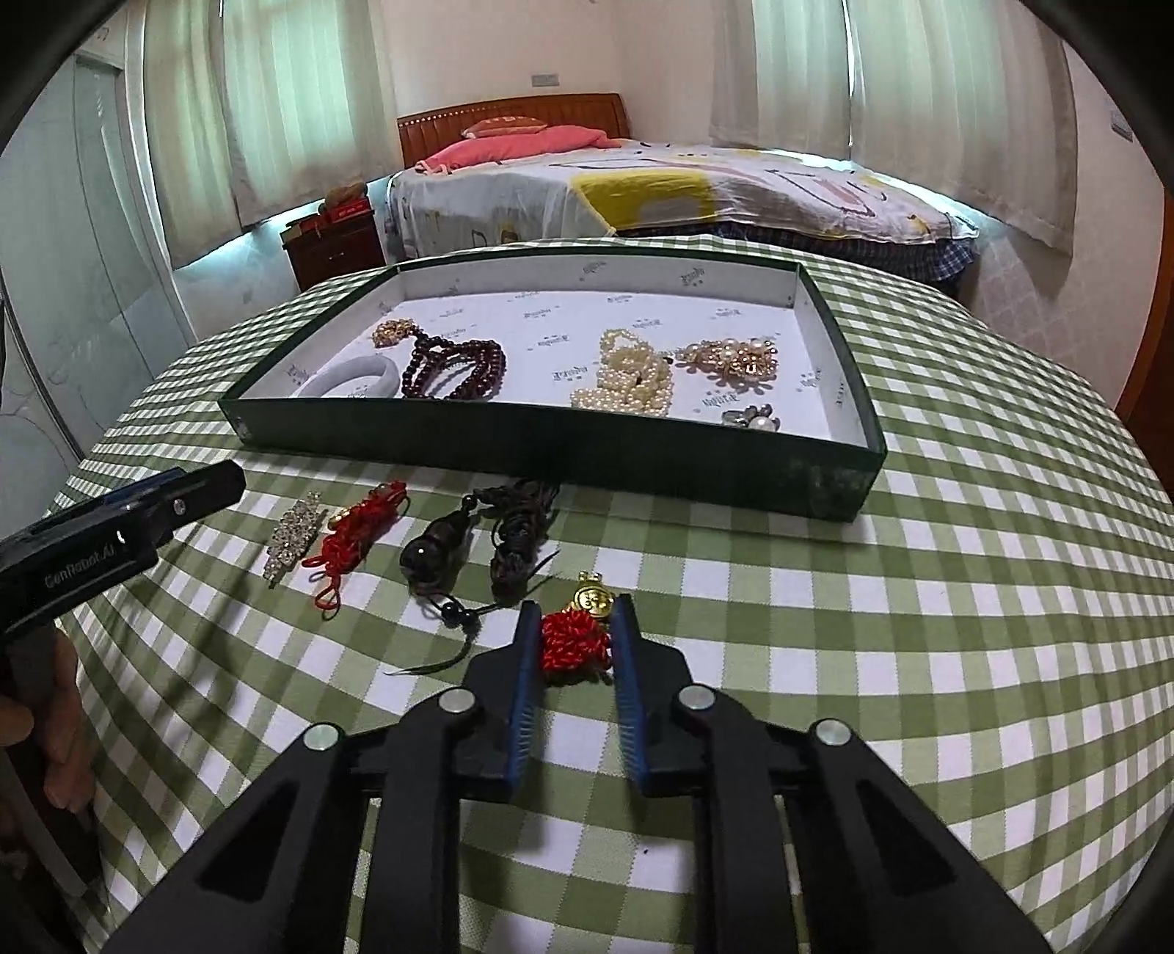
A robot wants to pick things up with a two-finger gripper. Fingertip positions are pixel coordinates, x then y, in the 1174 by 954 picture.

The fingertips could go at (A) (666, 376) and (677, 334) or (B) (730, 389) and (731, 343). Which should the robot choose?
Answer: B

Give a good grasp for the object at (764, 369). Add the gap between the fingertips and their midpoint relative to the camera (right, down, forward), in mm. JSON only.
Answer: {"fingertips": [[755, 338], [759, 401]], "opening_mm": 68, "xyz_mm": [95, -71, 212]}

